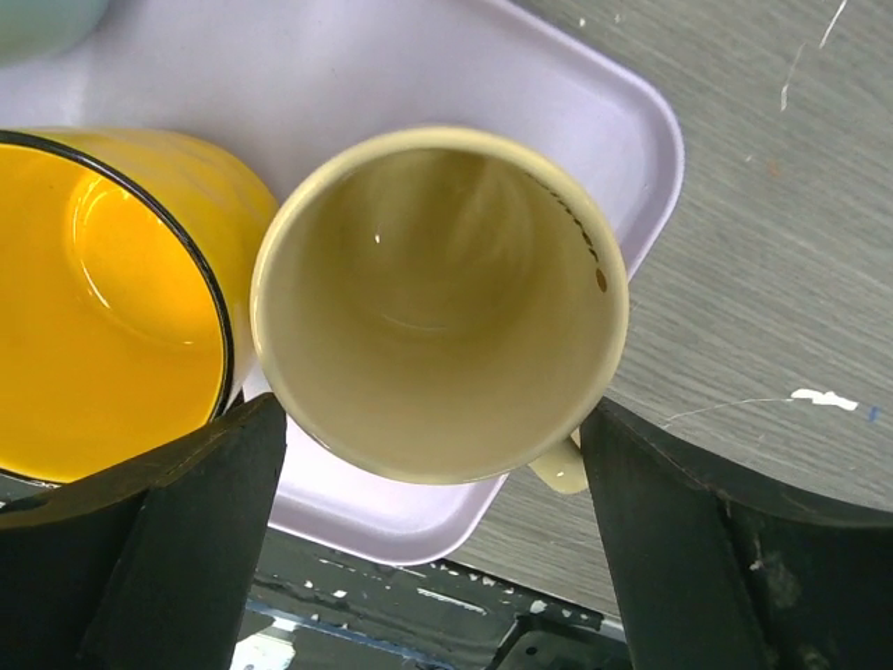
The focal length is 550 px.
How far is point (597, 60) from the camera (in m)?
0.18
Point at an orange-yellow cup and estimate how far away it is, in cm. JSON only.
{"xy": [131, 229], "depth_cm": 18.6}
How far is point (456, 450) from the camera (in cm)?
13.7
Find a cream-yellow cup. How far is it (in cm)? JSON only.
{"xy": [441, 299], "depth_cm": 19.8}
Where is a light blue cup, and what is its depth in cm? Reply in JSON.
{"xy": [35, 27], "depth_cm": 14.5}
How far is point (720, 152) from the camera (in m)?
0.20
